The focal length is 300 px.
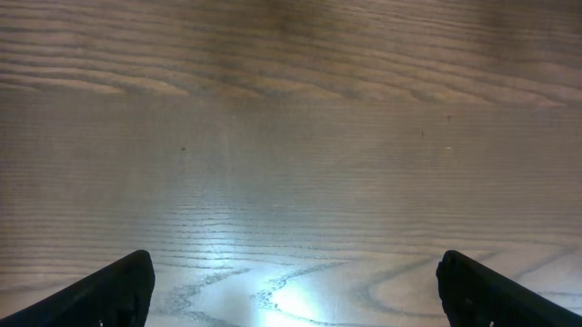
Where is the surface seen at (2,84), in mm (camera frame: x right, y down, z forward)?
(-271, -74, 273)

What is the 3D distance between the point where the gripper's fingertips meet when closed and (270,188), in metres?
0.221

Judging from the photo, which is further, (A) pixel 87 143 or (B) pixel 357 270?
(B) pixel 357 270

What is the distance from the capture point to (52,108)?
0.280m

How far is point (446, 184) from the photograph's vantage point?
0.345 metres

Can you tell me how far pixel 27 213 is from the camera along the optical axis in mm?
282

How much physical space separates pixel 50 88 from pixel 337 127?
285mm

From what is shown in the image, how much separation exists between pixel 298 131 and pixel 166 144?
0.136 m

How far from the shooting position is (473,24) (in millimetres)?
339

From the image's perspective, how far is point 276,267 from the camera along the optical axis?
321 millimetres

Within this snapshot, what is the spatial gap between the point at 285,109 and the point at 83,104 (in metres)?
0.197

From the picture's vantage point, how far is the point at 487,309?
68 mm

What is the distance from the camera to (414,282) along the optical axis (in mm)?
346

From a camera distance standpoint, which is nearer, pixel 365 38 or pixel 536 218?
pixel 365 38

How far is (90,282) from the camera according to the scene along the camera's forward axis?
73 millimetres

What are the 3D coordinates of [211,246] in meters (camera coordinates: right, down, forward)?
(-0.086, 0.087, 0.310)

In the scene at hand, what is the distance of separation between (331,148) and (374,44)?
12.3 centimetres

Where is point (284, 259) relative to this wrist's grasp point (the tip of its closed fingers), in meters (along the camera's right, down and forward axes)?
(-0.009, 0.070, 0.227)

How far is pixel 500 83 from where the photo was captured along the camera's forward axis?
13.71 inches

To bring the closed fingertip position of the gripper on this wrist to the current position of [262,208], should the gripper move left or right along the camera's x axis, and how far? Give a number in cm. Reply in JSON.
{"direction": "left", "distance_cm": 3.2}

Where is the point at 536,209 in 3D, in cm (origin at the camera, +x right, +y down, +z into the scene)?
(30.3, 5.7, 36.5)

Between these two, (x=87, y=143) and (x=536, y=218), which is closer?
(x=87, y=143)

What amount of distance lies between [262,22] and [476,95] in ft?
0.848

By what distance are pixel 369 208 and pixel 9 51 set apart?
38.7cm

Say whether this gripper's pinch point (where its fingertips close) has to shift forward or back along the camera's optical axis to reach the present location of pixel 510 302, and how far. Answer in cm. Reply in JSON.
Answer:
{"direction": "back", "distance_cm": 3.2}
